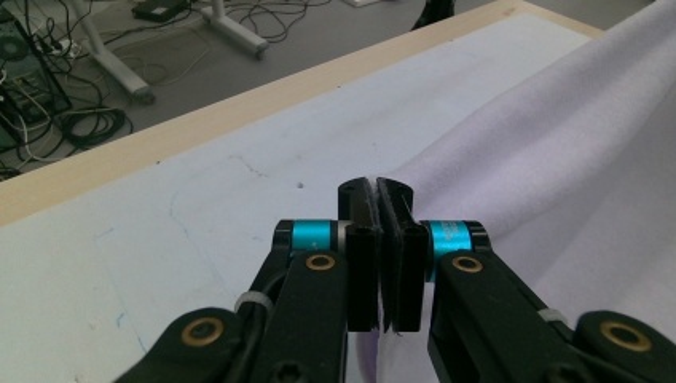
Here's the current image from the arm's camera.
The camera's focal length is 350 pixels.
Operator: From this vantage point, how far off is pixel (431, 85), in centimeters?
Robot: The camera is 39.7 cm from pixel (431, 85).
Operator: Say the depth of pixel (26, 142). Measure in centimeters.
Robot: It's about 117.6 cm away.
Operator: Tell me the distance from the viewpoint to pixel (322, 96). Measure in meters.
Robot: Around 0.370 m.
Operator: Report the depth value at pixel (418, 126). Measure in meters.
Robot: 0.344 m.
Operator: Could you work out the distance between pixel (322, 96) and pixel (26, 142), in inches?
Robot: About 52.2 in.
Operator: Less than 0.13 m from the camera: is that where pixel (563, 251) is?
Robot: no
